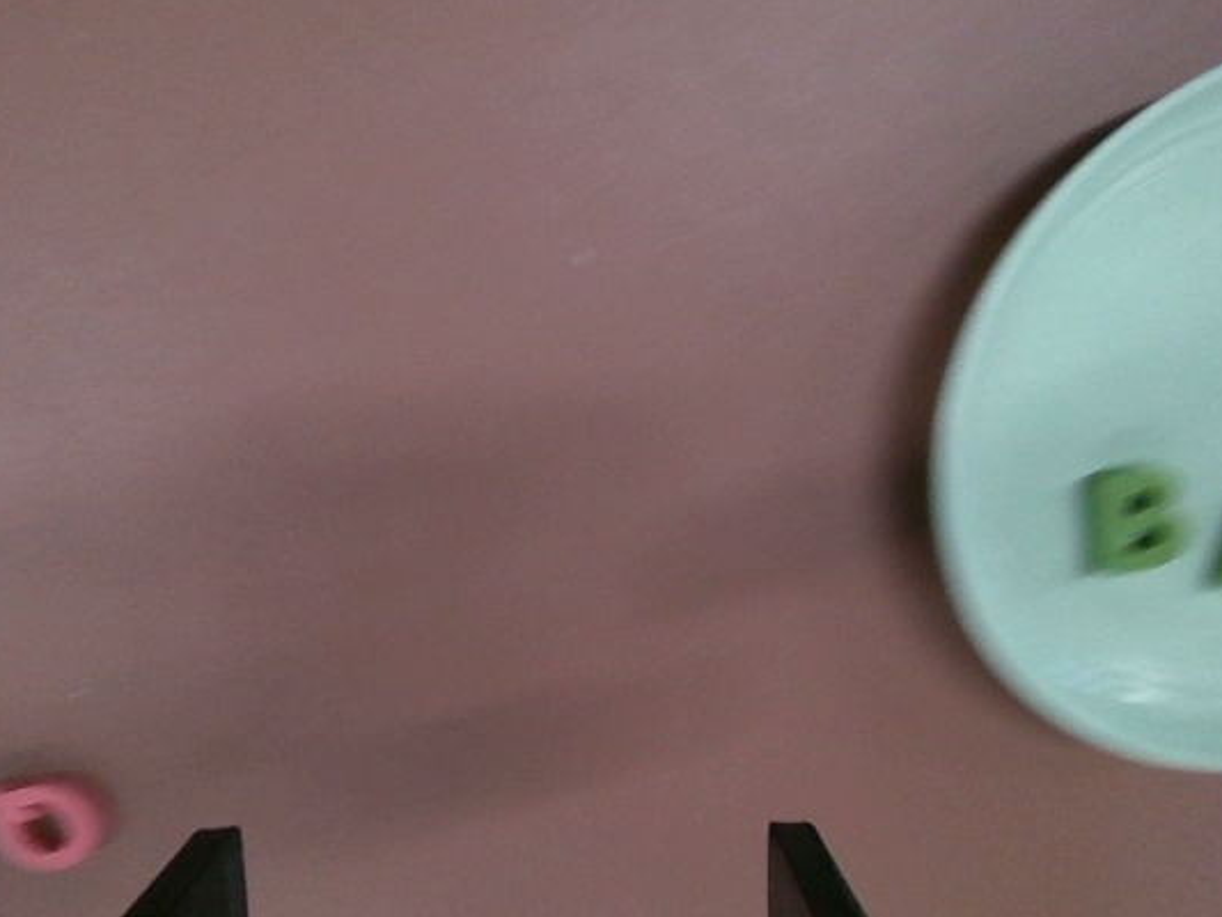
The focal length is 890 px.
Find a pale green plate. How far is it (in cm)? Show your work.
Position in the image: (1126, 335)
Endpoints: (1113, 134), (1113, 748)
Span in pixels = 748 − 134 = 614 px
Real span ≈ 17.5 cm
Depth = focal length × real span ÷ span in pixels = 890 × 17.5 ÷ 614 = 25.4 cm
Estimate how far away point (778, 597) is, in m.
0.27
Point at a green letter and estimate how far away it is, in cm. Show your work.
Position in the image: (1138, 535)
Endpoints: (1087, 521), (1176, 516)
Span in pixels = √((1176 − 1087)² + (521 − 516)²) = 89 px
Real span ≈ 2.5 cm
Depth = focal length × real span ÷ span in pixels = 890 × 2.5 ÷ 89 = 25.0 cm
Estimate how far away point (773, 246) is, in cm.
24.5
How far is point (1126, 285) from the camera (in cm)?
24.3
